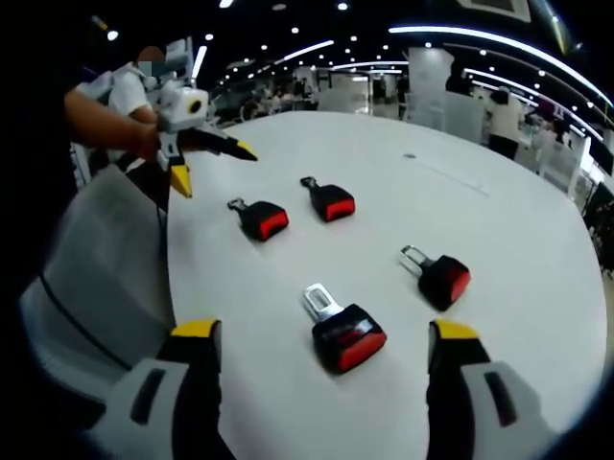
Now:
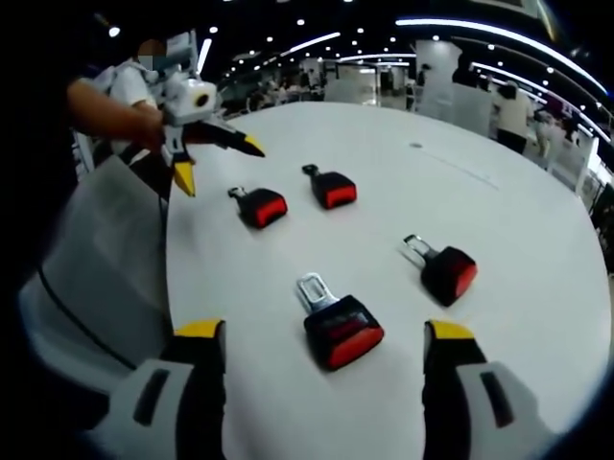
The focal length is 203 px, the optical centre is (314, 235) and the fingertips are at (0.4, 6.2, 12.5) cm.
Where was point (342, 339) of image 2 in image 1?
[348, 344]
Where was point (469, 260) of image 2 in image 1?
[463, 267]
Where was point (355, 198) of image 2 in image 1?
[353, 211]
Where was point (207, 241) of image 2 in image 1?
[210, 253]
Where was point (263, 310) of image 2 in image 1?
[270, 321]
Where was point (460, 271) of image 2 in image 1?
[454, 278]
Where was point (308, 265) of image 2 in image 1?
[310, 277]
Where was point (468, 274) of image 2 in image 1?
[462, 281]
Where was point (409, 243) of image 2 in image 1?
[406, 254]
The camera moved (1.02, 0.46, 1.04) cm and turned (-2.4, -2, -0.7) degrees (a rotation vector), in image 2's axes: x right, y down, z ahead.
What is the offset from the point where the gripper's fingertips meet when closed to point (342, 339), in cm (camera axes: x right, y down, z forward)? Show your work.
Same point in image 1: (348, 344)
Lens distortion: too large to triangulate
Depth by eye ≈ 12.7 cm
Right of the camera ≈ 1.9 cm
Down from the camera ≈ 7.3 cm
Offset = (right, down, depth) - fingertips = (1.9, 7.3, 12.7) - (0.4, 6.2, 12.5) = (1.5, 1.1, 0.2) cm
Between the fingers? maybe
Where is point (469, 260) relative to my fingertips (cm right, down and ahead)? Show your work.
Same point in image 1: (463, 267)
Lens distortion: too large to triangulate
Depth by eye ≈ 15.2 cm
Right of the camera ≈ 14.9 cm
Down from the camera ≈ 2.4 cm
Offset = (right, down, depth) - fingertips = (14.9, 2.4, 15.2) - (0.4, 6.2, 12.5) = (14.5, -3.8, 2.7) cm
Between the fingers? no
